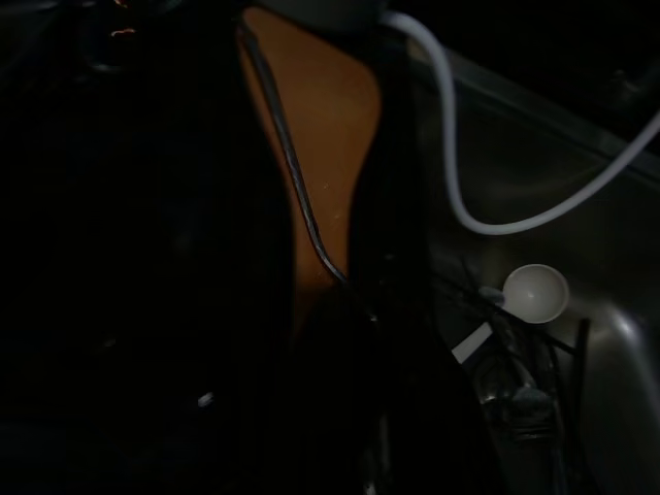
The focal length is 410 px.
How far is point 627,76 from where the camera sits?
15.27 inches

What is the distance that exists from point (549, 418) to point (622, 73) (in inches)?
13.95

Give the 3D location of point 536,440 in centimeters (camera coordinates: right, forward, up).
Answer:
(22.0, 42.8, -20.3)

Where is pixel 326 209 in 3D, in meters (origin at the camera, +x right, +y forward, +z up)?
(-0.001, 0.113, 0.011)

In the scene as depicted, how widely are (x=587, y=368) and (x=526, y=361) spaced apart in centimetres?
10.8

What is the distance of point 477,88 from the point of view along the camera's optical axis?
33.4 cm

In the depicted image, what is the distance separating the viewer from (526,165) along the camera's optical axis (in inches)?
15.88

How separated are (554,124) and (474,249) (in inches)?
6.89

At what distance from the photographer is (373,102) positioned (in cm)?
15.1

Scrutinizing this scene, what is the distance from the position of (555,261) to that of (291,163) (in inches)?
19.93

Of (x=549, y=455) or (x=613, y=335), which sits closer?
(x=549, y=455)

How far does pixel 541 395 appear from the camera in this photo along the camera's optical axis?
430 millimetres

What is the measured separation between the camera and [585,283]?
543mm

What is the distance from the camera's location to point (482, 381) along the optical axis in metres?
0.43

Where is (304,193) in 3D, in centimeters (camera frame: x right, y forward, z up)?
(-0.7, 11.4, 1.5)

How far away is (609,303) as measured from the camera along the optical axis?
1.783 feet

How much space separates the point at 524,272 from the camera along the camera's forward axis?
0.51 metres

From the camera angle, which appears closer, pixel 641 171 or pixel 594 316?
pixel 641 171

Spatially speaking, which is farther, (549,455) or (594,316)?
(594,316)

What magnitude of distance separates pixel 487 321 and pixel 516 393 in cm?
8.2

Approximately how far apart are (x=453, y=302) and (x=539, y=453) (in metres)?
0.18
